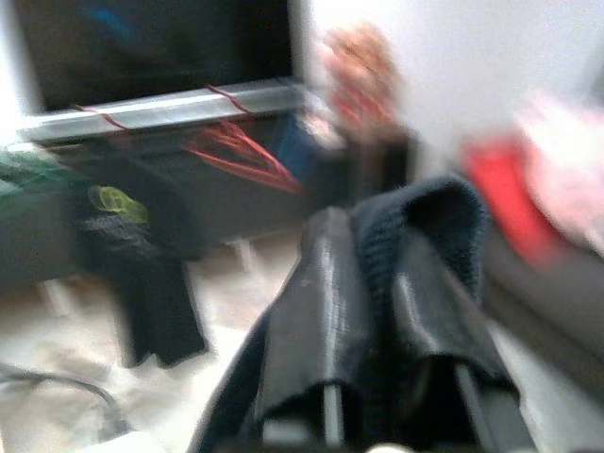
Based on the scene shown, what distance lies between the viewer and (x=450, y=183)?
7.7cm

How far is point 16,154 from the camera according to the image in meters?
1.054

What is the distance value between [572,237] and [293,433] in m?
1.006

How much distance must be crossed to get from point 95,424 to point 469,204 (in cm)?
111.7

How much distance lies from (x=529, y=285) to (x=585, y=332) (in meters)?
0.141

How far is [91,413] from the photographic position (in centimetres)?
93.8

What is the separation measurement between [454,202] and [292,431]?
0.055m

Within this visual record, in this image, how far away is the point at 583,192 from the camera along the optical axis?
2.845 feet

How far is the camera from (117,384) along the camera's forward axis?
100.2 cm

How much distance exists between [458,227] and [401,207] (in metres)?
0.016

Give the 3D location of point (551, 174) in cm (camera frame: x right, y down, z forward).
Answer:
(56.9, -10.9, 87.2)

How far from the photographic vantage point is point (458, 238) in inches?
3.22

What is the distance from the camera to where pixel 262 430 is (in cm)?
6.2

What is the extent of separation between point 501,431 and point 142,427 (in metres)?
1.053

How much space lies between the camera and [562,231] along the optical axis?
2.886 feet

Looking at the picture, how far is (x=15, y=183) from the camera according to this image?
1009 mm

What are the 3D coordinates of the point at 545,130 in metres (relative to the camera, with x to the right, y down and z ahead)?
(0.561, -0.211, 0.881)

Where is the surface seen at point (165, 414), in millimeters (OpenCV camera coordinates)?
(-341, 476, 932)
